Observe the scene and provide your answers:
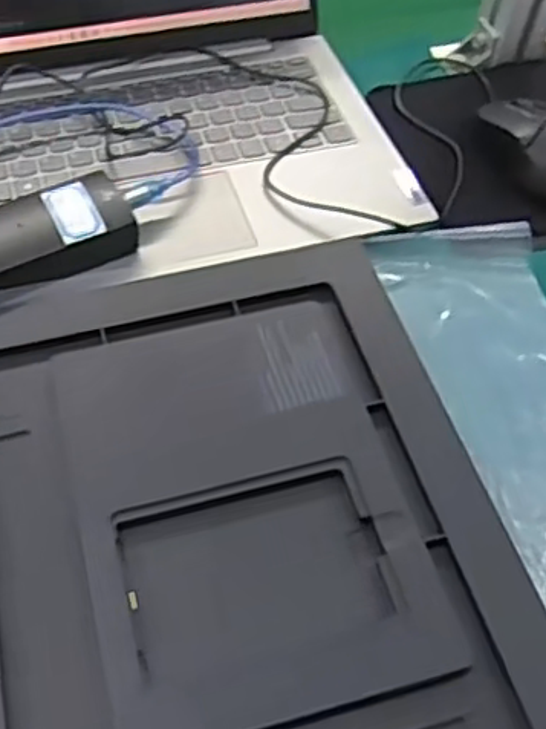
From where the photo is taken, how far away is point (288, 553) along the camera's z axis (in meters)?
0.427

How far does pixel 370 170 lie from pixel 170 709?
0.363 metres

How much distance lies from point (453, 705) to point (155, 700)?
127 mm

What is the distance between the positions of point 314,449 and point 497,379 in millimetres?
130

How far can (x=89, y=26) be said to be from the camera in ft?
2.072

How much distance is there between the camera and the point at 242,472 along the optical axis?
443mm

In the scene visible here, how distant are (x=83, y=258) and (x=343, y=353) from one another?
0.160 metres

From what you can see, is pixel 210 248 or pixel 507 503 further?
pixel 210 248

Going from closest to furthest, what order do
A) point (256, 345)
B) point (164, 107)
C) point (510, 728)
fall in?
1. point (510, 728)
2. point (256, 345)
3. point (164, 107)

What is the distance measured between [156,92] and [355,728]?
1.443ft

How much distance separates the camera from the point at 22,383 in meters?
0.460

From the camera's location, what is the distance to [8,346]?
474 mm

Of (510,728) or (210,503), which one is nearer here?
(510,728)

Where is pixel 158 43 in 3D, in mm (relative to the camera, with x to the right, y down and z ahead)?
(-87, -245, 650)

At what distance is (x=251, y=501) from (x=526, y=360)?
19.1 cm

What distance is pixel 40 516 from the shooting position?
417mm

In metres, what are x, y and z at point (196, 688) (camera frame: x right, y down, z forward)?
(-0.033, 0.139, 0.391)

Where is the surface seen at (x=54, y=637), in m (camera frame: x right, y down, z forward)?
(-0.095, 0.118, 0.385)

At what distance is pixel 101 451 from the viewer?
44.0cm

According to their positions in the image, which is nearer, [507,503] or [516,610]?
[516,610]

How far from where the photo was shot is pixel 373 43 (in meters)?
0.710

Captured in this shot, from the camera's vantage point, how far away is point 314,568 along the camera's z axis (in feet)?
1.391

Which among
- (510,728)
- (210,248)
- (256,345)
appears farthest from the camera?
(210,248)
